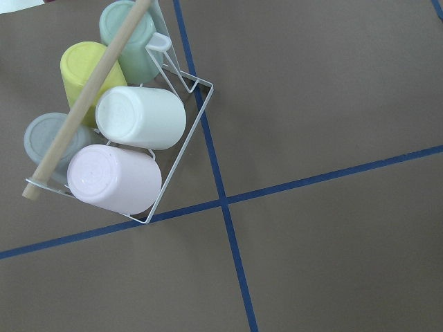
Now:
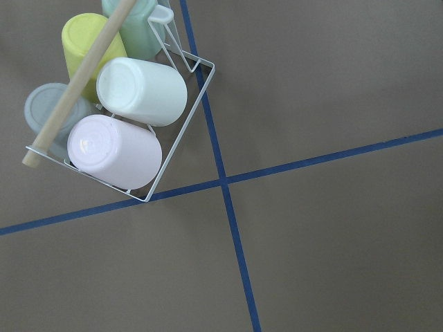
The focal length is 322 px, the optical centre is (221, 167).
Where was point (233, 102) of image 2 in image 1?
[232, 121]
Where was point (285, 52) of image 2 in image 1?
[283, 71]
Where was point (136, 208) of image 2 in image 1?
[136, 230]
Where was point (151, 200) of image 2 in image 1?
[152, 221]
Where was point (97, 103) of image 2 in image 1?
[97, 129]
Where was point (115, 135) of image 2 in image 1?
[114, 166]
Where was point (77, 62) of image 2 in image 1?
[76, 92]
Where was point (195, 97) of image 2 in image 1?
[194, 117]
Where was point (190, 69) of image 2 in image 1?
[189, 90]
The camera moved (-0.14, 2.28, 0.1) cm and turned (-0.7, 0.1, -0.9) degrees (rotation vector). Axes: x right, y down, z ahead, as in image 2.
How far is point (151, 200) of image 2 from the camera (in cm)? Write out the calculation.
Same point in image 1: (152, 221)
Lens distortion: small
With the camera's turn undone = (152, 221) rotated by (0.7, -0.1, 0.9) degrees = (151, 216)
Parallax in y = 216 - 200 = 16 px
Pixels from centre = 216 - 167 = 49 px
Depth = (focal length * move down - pixels from centre * move ahead) / parallax = (322 * 2.28 - 49 * 0.1) / 16 = (734.16 - 4.9) / 16 = 729.26 / 16 = 45.6 cm
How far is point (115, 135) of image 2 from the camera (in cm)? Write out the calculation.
Same point in image 1: (114, 166)
Lens distortion: small
With the camera's turn undone = (114, 166) rotated by (0.7, -0.1, 0.9) degrees = (113, 160)
Parallax in y = 160 - 135 = 25 px
Pixels from centre = 160 - 167 = -7 px
Depth = (focal length * move down - pixels from centre * move ahead) / parallax = (322 * 2.28 - (-7) * 0.1) / 25 = (734.16 - (-0.7)) / 25 = 734.86 / 25 = 29.4 cm
